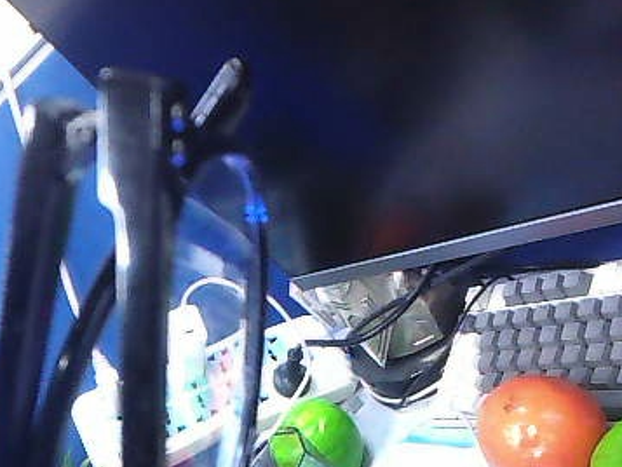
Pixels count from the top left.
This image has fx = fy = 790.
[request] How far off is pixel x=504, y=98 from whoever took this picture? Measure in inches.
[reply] 16.5 inches
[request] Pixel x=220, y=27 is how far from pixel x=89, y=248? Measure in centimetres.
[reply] 37.3 centimetres
